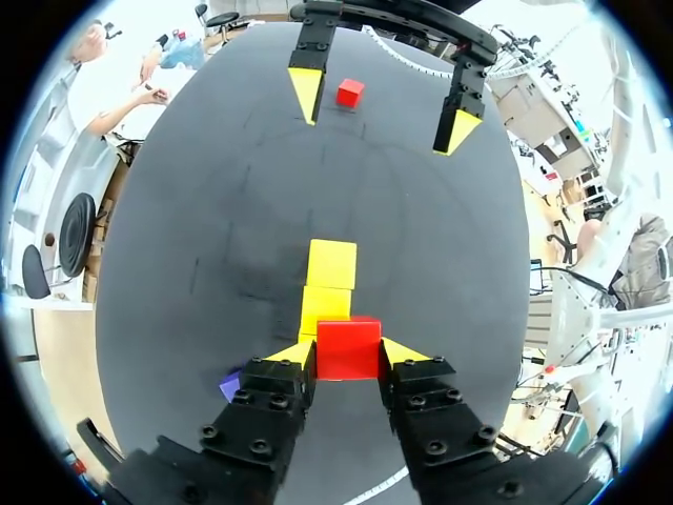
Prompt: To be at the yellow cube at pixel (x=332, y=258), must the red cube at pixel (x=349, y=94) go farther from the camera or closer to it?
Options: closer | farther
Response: closer

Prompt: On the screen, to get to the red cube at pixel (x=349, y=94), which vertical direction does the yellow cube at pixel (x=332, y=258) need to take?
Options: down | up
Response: up

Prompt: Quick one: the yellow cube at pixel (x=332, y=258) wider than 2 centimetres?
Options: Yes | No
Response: Yes

